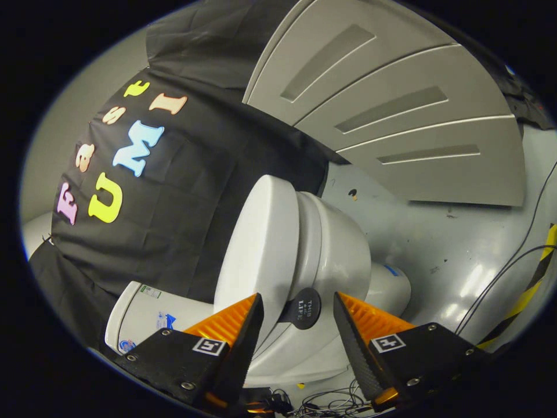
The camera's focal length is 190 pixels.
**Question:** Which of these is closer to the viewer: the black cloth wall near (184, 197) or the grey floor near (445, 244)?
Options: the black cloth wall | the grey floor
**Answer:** the grey floor

